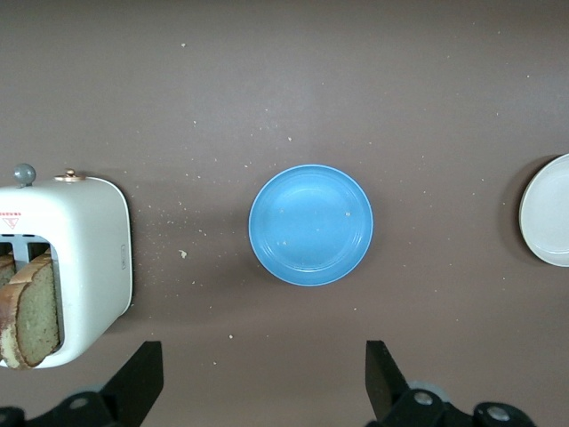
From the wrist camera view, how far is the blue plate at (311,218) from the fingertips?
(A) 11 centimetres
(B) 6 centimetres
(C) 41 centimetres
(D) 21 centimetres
(C)
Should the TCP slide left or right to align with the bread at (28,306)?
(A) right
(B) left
(B)
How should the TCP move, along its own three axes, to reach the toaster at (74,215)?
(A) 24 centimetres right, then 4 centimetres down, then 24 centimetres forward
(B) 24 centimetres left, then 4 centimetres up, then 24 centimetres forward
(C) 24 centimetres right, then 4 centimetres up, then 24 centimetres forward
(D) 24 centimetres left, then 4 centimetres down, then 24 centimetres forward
(B)
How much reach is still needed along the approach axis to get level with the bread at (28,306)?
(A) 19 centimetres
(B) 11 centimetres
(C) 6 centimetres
(A)
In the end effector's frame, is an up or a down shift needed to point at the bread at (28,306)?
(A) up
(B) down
(B)
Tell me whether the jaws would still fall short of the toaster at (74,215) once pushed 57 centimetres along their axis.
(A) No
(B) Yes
(A)
